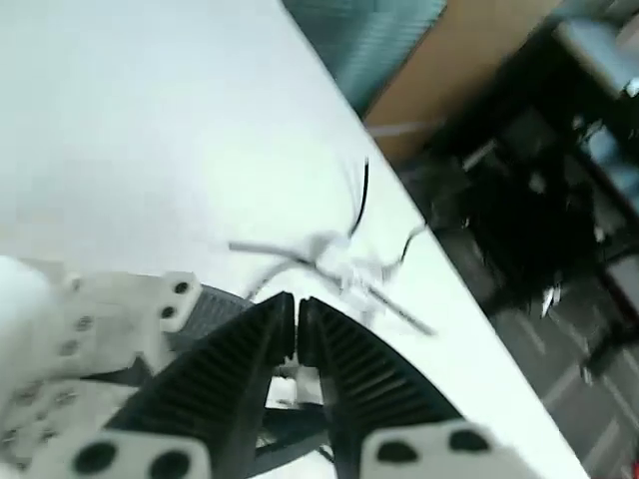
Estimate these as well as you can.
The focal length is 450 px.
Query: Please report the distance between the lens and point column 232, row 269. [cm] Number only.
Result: 44.1
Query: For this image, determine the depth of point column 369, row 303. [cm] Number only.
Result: 49.1
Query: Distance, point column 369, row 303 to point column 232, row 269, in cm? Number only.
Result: 15.5
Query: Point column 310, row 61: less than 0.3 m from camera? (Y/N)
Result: N
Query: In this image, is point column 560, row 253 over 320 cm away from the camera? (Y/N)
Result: N
